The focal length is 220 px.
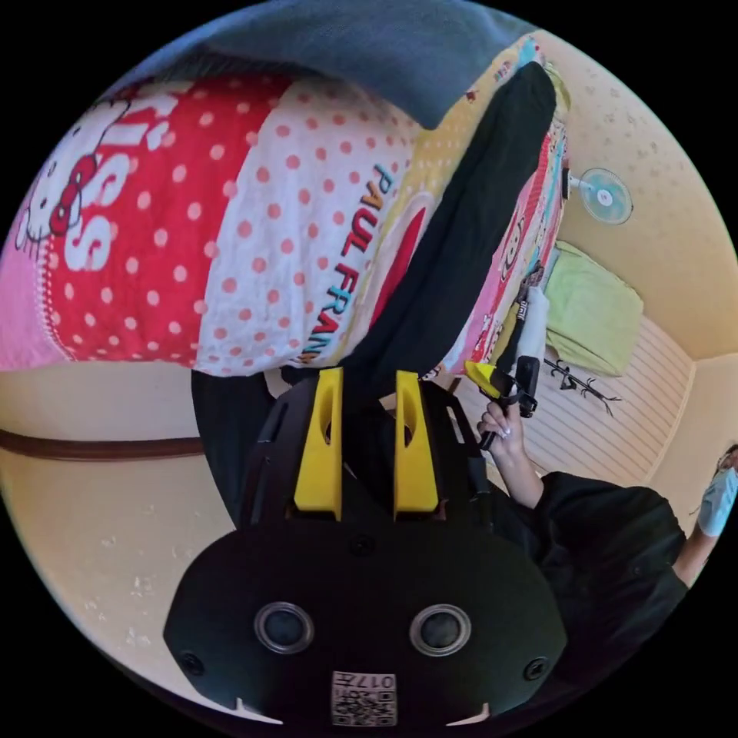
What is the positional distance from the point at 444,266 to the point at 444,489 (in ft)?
0.621

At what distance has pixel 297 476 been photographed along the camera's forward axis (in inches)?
2.69

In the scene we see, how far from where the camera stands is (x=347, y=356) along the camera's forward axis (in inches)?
7.40

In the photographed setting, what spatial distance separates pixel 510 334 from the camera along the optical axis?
63.2 cm

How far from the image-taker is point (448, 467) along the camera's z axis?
0.071m

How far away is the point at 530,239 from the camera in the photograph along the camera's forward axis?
44.8 cm

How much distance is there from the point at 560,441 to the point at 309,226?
2.346m

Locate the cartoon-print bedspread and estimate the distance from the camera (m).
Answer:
[254, 231], 0.077 m

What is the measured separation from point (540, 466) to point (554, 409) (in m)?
0.593

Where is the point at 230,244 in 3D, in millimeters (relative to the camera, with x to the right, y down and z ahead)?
(-65, -59, 73)

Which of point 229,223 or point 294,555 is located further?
point 229,223

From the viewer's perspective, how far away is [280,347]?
0.439ft

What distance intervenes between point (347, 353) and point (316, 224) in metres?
0.108

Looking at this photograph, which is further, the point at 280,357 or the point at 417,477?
the point at 280,357

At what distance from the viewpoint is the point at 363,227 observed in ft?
0.378

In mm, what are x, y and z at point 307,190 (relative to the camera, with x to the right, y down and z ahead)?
(-34, -94, 82)

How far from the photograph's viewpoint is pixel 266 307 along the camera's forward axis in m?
0.107

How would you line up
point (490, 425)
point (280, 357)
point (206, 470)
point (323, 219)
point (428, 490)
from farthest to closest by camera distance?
point (206, 470)
point (490, 425)
point (280, 357)
point (323, 219)
point (428, 490)
